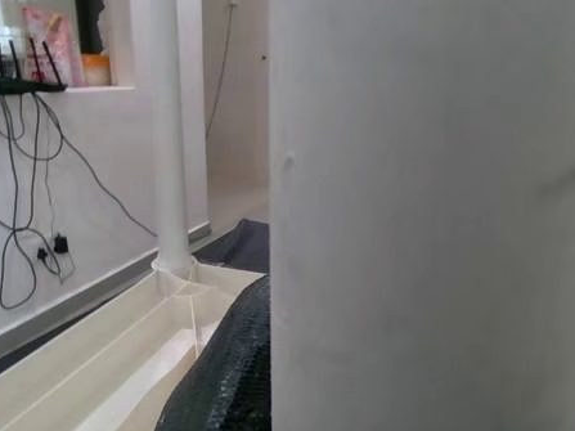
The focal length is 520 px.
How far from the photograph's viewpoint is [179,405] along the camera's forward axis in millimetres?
65

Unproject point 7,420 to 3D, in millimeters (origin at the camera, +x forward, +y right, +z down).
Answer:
(457, -233, 171)

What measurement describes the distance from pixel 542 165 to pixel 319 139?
0.023 m

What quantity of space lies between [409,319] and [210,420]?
2.6 centimetres

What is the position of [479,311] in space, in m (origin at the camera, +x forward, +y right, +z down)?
(0.055, 0.021, 0.011)

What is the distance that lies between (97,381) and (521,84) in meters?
0.523

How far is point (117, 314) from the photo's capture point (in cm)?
59.2

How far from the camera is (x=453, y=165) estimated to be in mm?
52

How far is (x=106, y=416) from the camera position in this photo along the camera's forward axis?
0.465 m

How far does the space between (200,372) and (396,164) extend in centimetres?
3.7

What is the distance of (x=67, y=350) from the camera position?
0.524m

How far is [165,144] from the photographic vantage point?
0.635 metres

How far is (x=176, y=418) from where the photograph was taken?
2.49 inches

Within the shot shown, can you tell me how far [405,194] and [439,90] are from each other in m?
0.011

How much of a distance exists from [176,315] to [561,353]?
60.0 cm

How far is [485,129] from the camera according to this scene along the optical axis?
0.166ft

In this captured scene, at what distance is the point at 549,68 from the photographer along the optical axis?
0.049m

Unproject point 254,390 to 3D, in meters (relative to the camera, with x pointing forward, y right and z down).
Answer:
(0.064, -0.004, 0.021)
